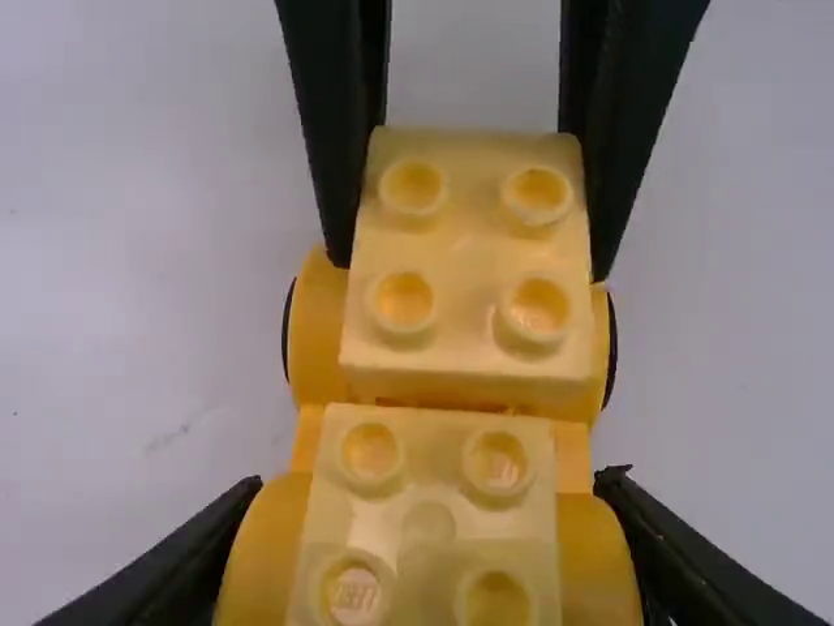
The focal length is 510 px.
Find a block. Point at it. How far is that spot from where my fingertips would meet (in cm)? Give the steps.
Where the fingertips would meet: pixel (430, 502), depth ≈ 9.5 cm
Block: pixel (467, 307), depth ≈ 6.8 cm
Ahead = object depth - fingertip depth = 6.8 - 9.5 = -2.7 cm
Right of the fingertips ≈ 0.5 cm
Down from the fingertips ≈ -3.6 cm
Straight-line distance = √(ahead² + right² + down²) = √((-2.7)² + 0.5² + (-3.6)²) = 4.5 cm
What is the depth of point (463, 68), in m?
0.172
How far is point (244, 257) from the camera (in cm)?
13.4
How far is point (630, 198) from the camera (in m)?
0.072
